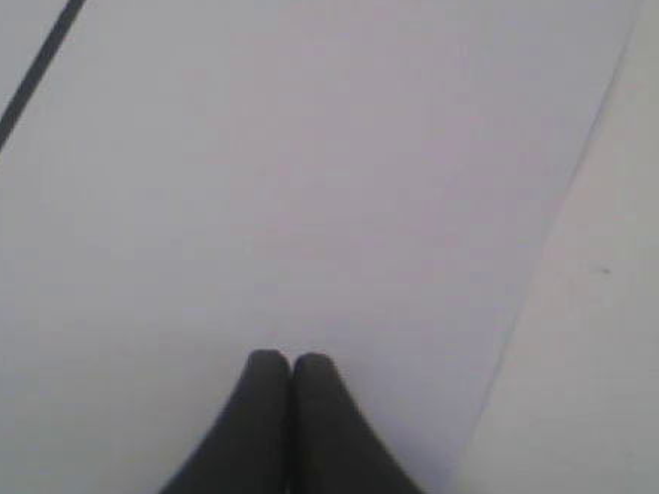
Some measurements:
<question>What is the depth value of the white paper sheet at (317, 149)?</question>
<answer>~0.143 m</answer>
<question>What's the z-distance of point (67, 45) from the camera?</question>
<answer>~0.144 m</answer>
<question>What distance is point (132, 323) from the camera at?</question>
<answer>~0.132 m</answer>
<question>Can you measure point (62, 238) to the white paper sheet at (317, 149)?</question>
<answer>~0.051 m</answer>
<question>What is the depth value of point (62, 238)?</question>
<answer>~0.135 m</answer>
